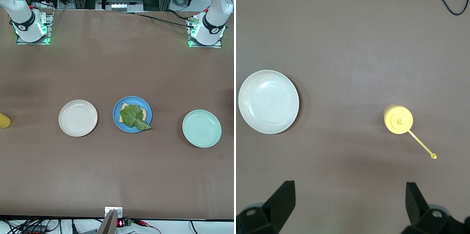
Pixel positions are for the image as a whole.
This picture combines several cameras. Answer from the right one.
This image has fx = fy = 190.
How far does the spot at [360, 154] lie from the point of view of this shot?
It's 601 millimetres away.
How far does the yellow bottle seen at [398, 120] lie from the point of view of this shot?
It's 402 millimetres away.
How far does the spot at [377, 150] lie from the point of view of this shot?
It's 592 millimetres away.
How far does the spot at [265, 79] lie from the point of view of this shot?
It's 608 millimetres away.
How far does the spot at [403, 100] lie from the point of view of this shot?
It's 566 millimetres away.
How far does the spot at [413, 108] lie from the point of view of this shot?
It's 564 millimetres away.
